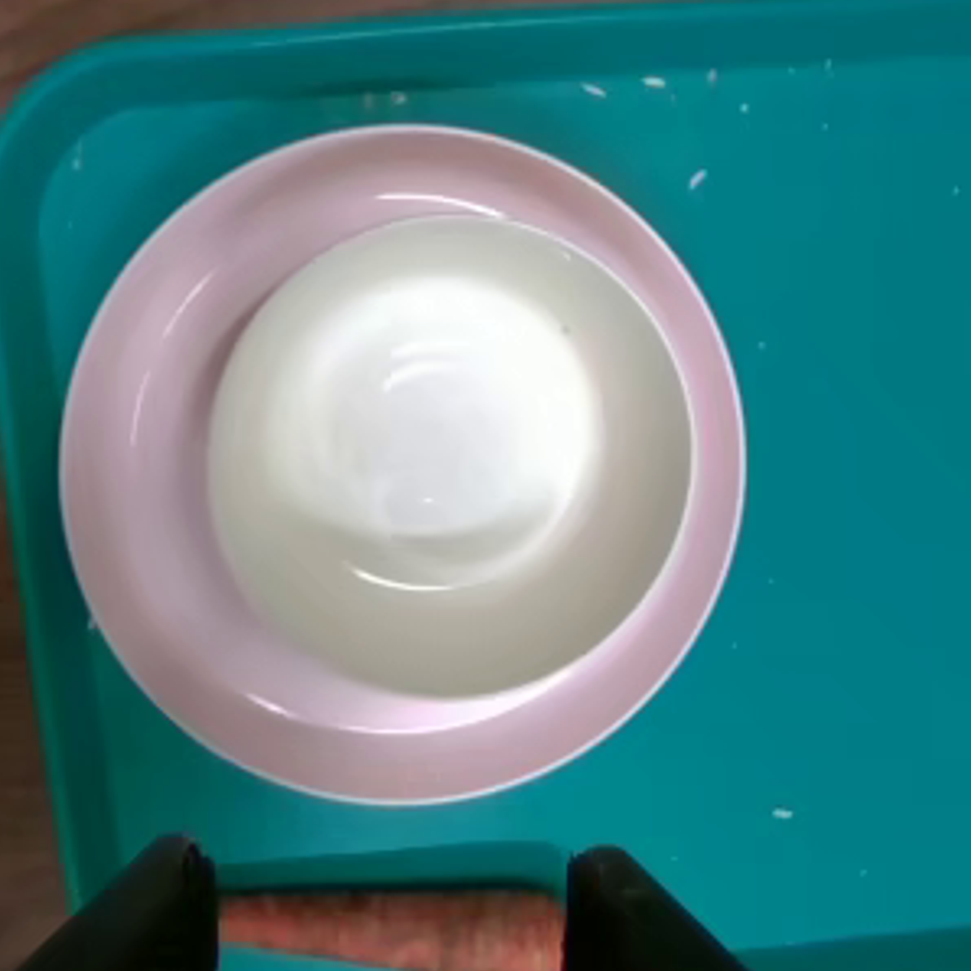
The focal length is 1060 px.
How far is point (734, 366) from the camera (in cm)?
30.8
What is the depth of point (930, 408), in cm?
31.4
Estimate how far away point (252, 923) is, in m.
0.321
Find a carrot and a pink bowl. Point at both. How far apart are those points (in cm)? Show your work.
Carrot: pixel (480, 936), depth ≈ 31.3 cm
Pink bowl: pixel (350, 741), depth ≈ 31.1 cm
Offset in the image plane ≈ 7.0 cm
Depth offset = 31.3 − 31.1 = 0.2 cm
Total distance = √(offset in the image plane² + depth offset²) = √(7.0² + 0.2²) = 7.0 cm
